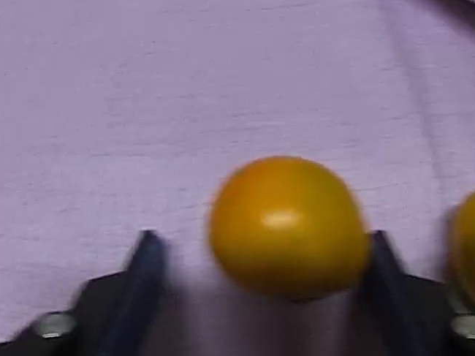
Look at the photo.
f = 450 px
I'm about to grab the smooth orange tomato at column 288, row 233. How wide is it (mm)? Leave out the unit.
36
At what distance from the camera does the smooth orange tomato at column 288, row 233 appear (mm)? Leave out the unit.
96
